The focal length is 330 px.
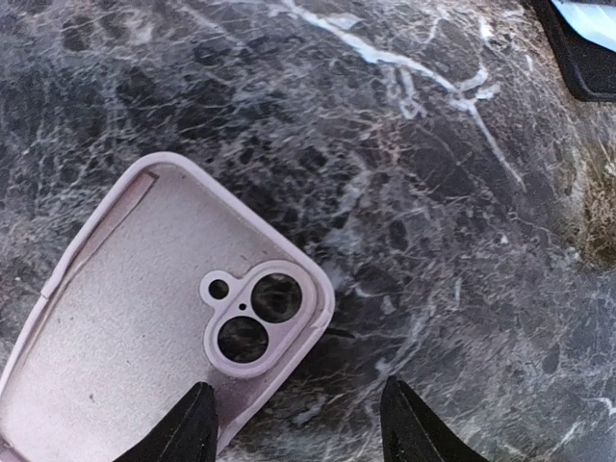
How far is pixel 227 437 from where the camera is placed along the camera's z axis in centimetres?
10.1

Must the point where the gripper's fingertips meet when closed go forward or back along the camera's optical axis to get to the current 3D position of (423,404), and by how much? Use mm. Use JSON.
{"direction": "back", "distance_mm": 19}

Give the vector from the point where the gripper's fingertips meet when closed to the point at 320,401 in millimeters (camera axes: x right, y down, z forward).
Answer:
(7, 9, 14)

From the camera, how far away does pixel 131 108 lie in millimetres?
96

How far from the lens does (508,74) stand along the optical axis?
12.2cm

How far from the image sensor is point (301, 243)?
10.6 cm

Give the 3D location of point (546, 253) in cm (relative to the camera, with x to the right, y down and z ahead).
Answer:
(11.6, 1.0, 12.5)

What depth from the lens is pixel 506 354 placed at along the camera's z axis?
122 millimetres

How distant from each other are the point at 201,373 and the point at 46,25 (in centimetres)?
14.9

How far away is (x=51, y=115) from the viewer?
0.091 m

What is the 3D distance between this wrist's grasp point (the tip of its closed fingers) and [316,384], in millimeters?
15

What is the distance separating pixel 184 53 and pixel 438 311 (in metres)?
0.132

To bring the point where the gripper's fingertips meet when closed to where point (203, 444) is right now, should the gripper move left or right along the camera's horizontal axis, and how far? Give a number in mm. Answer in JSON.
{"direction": "left", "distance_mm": 29}

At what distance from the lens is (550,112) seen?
127 millimetres

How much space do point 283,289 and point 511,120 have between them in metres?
0.123

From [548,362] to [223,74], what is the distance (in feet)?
0.648

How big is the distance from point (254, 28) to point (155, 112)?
46 mm

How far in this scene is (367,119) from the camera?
0.110 meters

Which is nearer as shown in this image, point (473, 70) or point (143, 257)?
point (143, 257)

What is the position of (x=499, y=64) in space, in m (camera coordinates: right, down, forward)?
(0.094, -0.078, 0.121)

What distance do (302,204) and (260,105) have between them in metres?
0.036

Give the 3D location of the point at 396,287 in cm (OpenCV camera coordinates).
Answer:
(3.4, 1.9, 11.2)

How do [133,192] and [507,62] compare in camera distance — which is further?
[507,62]

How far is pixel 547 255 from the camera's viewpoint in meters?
0.126
